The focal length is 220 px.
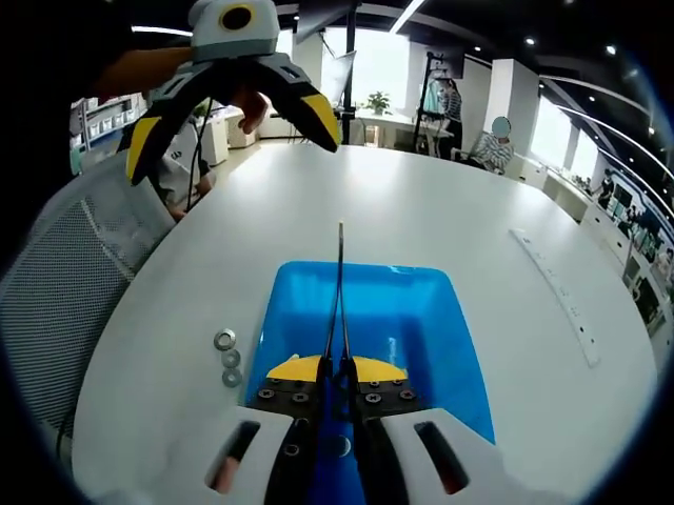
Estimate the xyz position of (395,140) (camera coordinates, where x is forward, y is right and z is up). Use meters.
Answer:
(2.538, 0.730, 1.511)

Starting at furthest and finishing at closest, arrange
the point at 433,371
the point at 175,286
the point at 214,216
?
the point at 214,216
the point at 175,286
the point at 433,371

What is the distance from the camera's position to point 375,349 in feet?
0.515

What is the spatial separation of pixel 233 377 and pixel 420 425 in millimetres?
135

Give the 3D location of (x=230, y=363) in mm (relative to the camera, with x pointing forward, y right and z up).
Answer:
(139, -82, -80)

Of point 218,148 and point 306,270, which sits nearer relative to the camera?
point 306,270

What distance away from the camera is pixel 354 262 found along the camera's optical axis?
23.6 cm

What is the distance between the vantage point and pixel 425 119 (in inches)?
66.29

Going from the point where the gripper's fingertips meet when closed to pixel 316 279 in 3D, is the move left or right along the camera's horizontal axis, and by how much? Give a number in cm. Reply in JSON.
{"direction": "left", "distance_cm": 2.0}

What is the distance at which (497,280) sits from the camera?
0.738 feet

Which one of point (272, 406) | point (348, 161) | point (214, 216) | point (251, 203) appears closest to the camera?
point (272, 406)

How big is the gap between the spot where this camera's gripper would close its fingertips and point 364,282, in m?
0.056

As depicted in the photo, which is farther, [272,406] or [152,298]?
[152,298]

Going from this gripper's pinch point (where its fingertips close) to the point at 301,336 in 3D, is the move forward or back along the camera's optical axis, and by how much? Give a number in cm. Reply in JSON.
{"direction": "forward", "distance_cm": 3.8}

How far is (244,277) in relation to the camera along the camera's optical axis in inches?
8.23

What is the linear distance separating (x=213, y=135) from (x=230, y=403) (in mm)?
3344

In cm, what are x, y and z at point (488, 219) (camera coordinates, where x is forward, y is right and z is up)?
(35.0, 28.2, 7.2)

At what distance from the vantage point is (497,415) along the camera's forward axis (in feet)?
0.352

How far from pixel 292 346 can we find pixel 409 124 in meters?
2.262

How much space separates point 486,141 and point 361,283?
232.6 centimetres

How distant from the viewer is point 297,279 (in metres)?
0.152

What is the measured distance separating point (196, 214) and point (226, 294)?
196 millimetres

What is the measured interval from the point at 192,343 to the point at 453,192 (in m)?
0.517

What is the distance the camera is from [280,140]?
3.862 metres

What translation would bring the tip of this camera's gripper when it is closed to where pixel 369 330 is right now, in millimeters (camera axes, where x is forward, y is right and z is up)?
(44, 20, 3)

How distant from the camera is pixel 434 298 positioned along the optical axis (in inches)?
6.15

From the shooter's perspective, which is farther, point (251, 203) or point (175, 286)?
point (251, 203)
